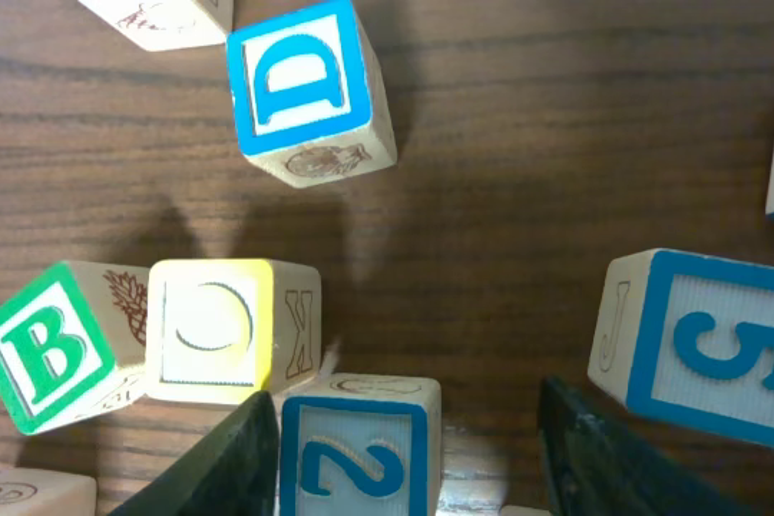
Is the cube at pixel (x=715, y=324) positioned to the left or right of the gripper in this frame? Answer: Right
